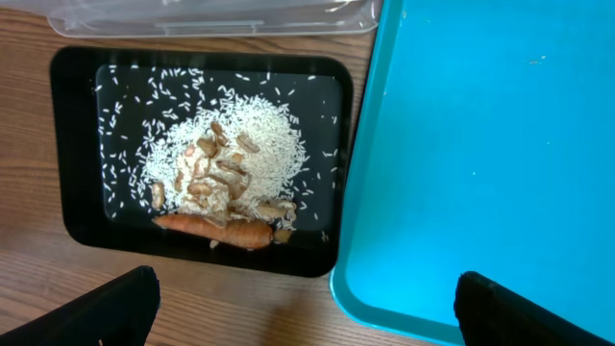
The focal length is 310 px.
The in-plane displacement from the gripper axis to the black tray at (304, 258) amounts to 0.4 centimeters to the left and 13.7 centimeters down.
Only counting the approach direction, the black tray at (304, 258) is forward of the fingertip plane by 16.9 centimeters.
